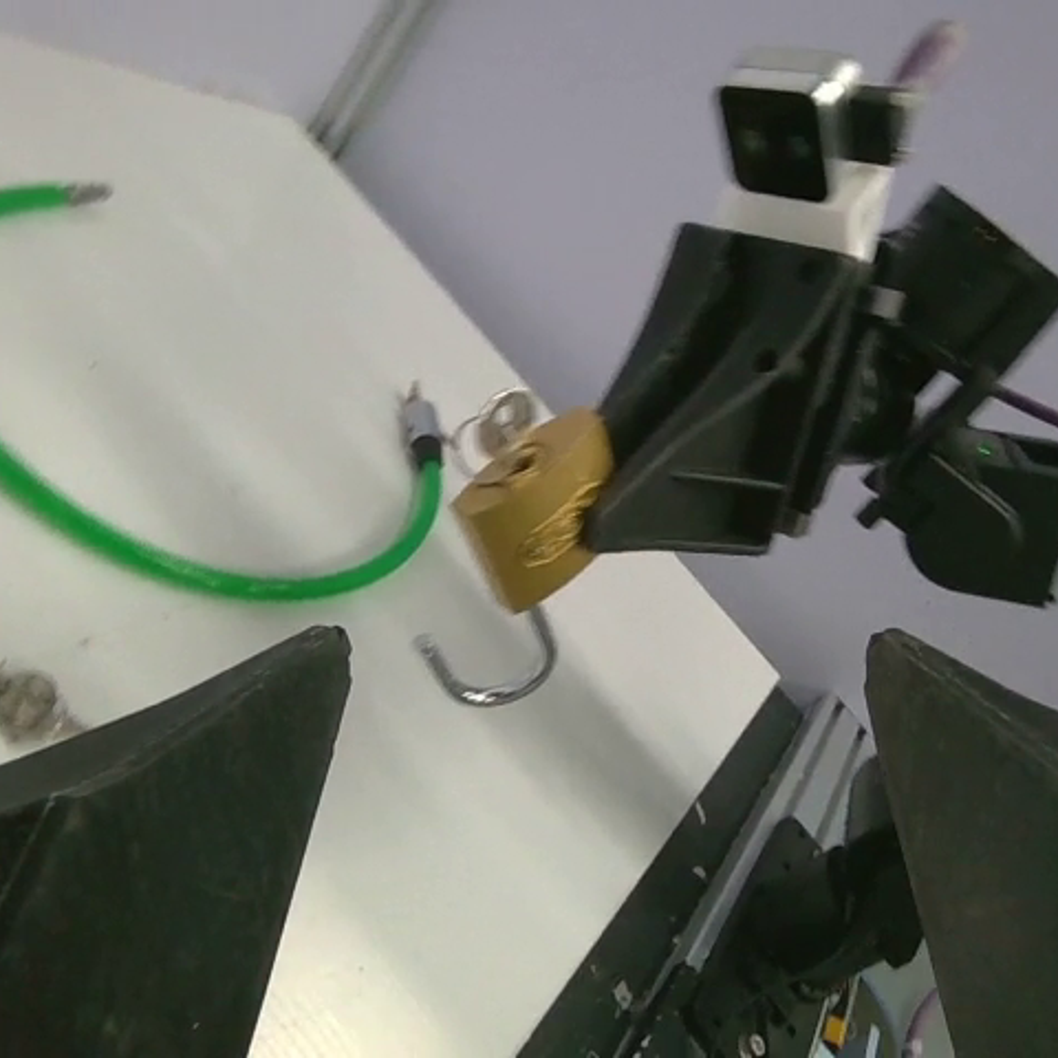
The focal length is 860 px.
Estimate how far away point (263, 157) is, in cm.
72.3
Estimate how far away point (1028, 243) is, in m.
0.640
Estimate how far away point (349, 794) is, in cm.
37.4
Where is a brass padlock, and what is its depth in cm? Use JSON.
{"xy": [523, 508], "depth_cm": 22.1}
